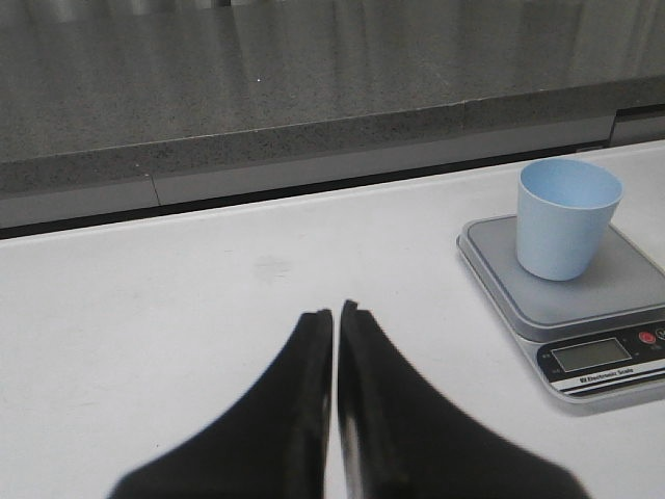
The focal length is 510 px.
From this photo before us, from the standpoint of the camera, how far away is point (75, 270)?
0.532 m

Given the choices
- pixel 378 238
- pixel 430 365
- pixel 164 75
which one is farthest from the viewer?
pixel 164 75

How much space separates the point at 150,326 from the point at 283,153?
0.789 feet

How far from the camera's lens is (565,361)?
384 millimetres

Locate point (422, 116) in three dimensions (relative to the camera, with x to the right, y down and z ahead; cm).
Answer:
(10.4, -12.7, 59.4)

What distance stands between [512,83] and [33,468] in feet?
2.026

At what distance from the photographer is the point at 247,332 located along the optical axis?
452 mm

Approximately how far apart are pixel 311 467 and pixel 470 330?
0.394m

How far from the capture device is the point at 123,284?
51.2cm

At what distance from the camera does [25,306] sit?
49.3 centimetres

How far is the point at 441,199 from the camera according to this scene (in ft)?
1.994

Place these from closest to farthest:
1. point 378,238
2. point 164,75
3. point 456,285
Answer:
point 456,285 < point 378,238 < point 164,75

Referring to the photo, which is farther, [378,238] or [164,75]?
[164,75]

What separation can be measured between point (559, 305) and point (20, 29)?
1.081m

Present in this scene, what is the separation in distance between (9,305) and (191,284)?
0.172 metres

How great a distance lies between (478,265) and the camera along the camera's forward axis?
1.528 ft

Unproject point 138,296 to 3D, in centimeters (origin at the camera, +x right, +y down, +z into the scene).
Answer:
(-18.8, 6.8, 49.6)

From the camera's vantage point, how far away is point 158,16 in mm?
1027

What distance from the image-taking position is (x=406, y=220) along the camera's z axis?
22.62 inches

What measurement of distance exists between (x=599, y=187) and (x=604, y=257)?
0.253 feet

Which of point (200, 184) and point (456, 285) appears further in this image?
point (200, 184)

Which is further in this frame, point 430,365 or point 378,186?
point 378,186

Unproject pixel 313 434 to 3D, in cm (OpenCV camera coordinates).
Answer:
(-0.3, 3.0, 7.4)
